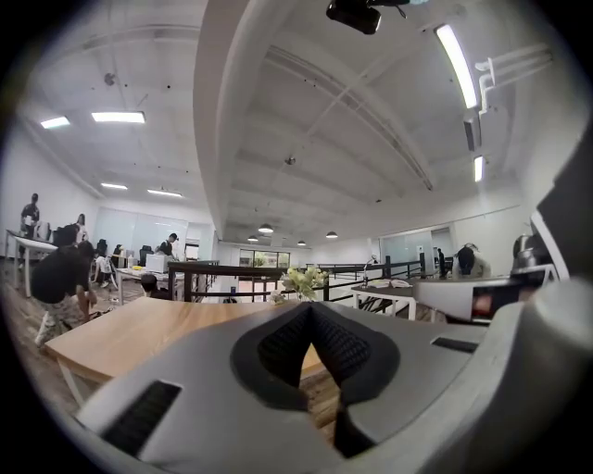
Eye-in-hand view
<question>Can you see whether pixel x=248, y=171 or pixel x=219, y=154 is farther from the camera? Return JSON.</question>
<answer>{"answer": "pixel x=248, y=171"}</answer>
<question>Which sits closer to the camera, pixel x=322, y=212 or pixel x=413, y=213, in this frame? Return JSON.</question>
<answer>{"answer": "pixel x=413, y=213"}</answer>
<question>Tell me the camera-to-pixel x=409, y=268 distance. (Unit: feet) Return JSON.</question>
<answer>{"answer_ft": 9.9}</answer>
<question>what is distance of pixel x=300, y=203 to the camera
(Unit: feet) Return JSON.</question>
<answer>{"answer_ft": 17.5}</answer>
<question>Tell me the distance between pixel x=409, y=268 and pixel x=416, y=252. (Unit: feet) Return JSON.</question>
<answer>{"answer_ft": 7.2}</answer>
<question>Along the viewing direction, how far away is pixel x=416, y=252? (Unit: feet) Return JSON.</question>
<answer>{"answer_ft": 14.6}</answer>
